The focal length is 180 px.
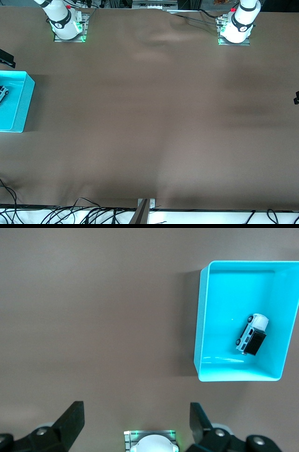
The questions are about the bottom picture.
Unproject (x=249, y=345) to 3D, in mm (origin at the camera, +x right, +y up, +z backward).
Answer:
(297, -15, -543)

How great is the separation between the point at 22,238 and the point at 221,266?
0.547 m

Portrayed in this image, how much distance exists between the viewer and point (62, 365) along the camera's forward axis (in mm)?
606

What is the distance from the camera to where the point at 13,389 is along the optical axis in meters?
0.630

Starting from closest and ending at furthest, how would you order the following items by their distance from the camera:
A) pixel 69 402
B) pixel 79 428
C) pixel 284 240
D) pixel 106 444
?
pixel 79 428 → pixel 284 240 → pixel 69 402 → pixel 106 444

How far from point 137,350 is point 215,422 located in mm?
414

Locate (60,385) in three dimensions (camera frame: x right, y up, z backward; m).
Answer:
(-0.314, -0.159, -0.629)

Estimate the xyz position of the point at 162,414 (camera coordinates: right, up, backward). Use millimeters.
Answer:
(45, -274, -670)

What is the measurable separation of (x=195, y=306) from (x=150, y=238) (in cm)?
23.3

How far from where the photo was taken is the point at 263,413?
26.59 inches

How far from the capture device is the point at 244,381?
63.5cm

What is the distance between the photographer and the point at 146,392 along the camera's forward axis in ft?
2.100

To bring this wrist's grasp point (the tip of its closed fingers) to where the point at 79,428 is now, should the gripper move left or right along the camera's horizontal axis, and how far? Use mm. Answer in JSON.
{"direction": "left", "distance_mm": 46}

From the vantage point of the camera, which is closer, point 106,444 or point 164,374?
point 164,374

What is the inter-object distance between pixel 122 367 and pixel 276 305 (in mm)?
513

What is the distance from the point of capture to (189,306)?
1.819ft

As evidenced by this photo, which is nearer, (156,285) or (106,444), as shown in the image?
(156,285)

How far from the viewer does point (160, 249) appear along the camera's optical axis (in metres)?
0.507

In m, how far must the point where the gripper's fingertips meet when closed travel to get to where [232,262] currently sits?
0.418

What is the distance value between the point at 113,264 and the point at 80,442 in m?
0.669

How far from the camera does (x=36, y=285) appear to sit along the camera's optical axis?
20.86 inches

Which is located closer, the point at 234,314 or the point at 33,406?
the point at 234,314

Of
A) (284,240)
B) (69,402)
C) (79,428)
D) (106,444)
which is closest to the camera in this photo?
(79,428)

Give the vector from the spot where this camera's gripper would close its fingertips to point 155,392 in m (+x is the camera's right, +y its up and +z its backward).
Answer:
(0.029, -0.124, -0.478)

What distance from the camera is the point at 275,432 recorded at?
0.702 metres

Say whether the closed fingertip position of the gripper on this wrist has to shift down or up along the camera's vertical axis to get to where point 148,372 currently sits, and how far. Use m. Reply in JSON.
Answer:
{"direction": "down", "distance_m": 0.049}

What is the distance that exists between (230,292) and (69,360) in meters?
0.555
